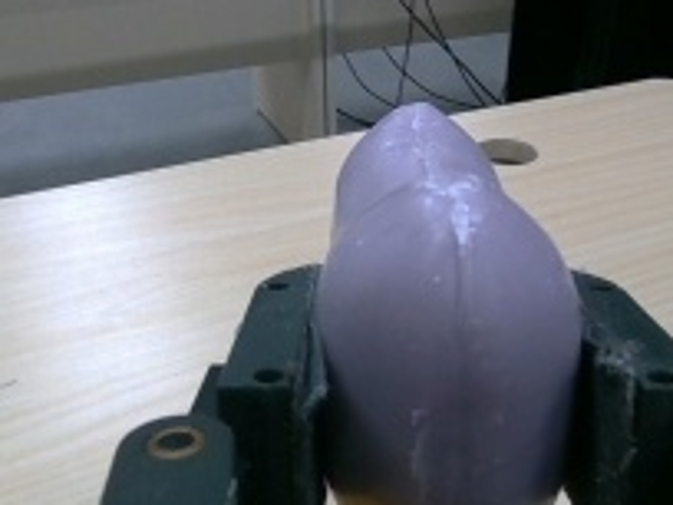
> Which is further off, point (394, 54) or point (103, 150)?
point (103, 150)
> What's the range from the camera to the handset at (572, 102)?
not in view
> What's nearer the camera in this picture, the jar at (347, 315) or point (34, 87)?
can't see any jar
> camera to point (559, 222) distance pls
around 0.46 meters
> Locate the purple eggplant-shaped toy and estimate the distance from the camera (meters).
(443, 358), 0.07 meters
